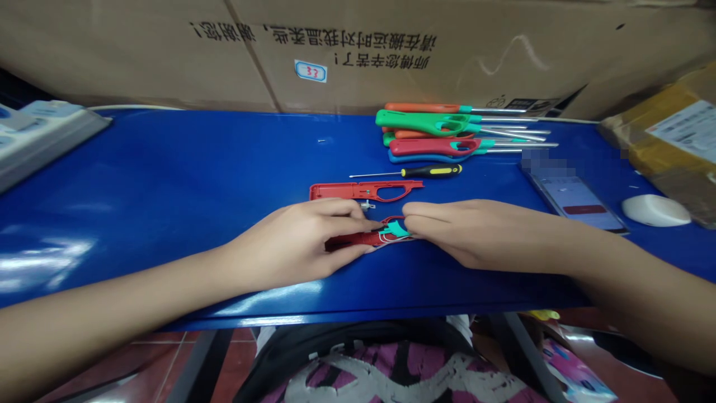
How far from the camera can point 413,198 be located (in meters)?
0.24

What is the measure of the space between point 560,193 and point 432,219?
0.25 metres

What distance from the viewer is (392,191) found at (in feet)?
0.81

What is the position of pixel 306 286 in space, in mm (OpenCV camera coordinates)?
(-57, 111, 177)

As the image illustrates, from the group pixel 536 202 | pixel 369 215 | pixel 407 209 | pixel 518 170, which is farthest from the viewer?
pixel 518 170

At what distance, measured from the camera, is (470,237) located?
0.13 m

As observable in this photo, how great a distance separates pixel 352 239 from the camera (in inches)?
8.04

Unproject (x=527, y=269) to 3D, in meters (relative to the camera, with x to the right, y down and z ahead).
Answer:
(0.124, 0.068, 0.137)

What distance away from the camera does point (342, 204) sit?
0.17 m

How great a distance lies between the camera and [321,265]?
14.5 cm

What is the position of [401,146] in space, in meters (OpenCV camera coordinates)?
(0.053, -0.102, 0.249)

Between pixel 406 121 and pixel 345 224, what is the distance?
216 mm

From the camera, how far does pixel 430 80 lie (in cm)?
27.5

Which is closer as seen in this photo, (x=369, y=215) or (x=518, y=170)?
(x=369, y=215)

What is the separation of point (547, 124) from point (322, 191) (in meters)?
0.48

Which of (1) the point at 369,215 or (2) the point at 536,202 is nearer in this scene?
(1) the point at 369,215

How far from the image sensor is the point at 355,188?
0.782ft

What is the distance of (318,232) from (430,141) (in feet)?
0.76

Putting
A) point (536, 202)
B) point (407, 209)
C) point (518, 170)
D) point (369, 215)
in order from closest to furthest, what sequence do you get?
1. point (407, 209)
2. point (369, 215)
3. point (536, 202)
4. point (518, 170)

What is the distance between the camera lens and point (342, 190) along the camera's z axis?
236 millimetres

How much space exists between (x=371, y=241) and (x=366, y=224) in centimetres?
4.5

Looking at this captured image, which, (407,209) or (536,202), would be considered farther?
(536,202)

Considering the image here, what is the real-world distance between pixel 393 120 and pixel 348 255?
236 mm
